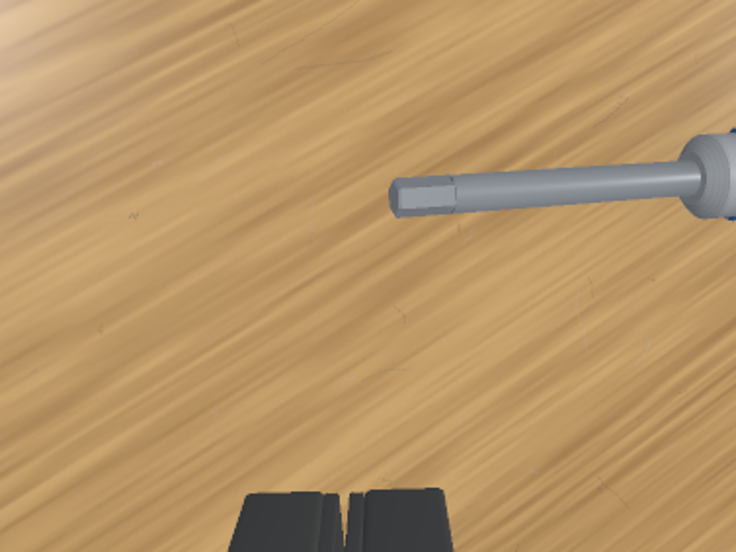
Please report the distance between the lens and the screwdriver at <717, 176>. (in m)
0.160m
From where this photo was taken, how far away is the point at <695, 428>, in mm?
184mm
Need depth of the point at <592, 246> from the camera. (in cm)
17.1cm
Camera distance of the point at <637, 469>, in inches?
7.1in
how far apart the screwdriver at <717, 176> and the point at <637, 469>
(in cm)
6.2cm
